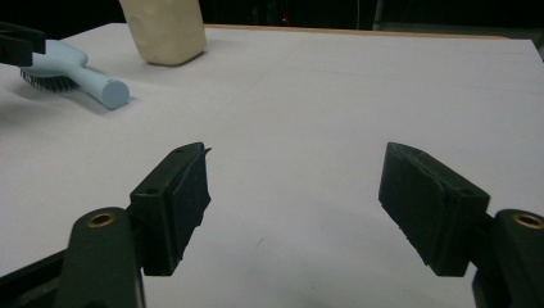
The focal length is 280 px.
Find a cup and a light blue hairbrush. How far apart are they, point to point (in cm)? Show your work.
Cup: pixel (164, 22), depth ~ 34.6 cm
Light blue hairbrush: pixel (57, 73), depth ~ 32.9 cm
Gap across the image ~ 14.0 cm
Depth gap = 34.6 - 32.9 = 1.7 cm
Total distance = sqrt(gap across the image**2 + depth gap**2) = sqrt(14.0**2 + 1.7**2) = 14.1 cm
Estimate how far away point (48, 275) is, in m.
0.060
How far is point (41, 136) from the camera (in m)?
0.266
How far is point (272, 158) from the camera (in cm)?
21.1
